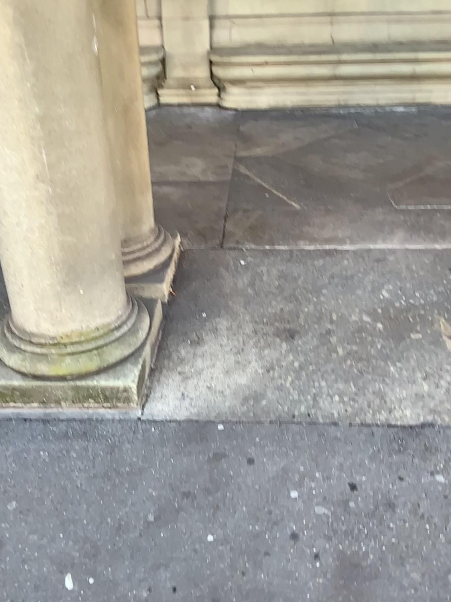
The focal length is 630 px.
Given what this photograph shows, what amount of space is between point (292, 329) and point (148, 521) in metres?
1.06

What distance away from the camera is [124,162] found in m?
2.37

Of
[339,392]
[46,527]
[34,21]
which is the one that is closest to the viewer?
[34,21]

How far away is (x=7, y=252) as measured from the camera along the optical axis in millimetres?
2084

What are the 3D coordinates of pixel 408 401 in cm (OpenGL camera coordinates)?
(65, -35, -225)

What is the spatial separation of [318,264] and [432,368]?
0.89 m

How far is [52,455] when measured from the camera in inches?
82.2

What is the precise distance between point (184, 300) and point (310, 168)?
1916mm

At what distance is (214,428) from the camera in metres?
2.16

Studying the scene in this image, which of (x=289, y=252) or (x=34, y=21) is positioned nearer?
(x=34, y=21)

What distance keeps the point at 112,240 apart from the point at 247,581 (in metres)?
1.15

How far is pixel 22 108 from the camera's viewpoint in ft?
5.90

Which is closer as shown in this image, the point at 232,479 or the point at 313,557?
the point at 313,557

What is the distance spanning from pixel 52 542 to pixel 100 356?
642 mm

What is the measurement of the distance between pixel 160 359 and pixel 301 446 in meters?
0.69

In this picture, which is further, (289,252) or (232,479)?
(289,252)

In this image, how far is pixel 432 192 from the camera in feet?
12.8

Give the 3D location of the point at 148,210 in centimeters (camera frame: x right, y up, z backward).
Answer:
(-35, 41, -284)

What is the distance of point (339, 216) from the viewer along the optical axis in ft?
11.8

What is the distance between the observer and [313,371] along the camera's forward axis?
2411mm

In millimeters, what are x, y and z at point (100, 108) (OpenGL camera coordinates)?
(-396, 610, -1978)

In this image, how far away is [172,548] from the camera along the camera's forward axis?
1790 millimetres

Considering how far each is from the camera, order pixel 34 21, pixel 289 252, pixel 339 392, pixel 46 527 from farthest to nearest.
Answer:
pixel 289 252
pixel 339 392
pixel 46 527
pixel 34 21
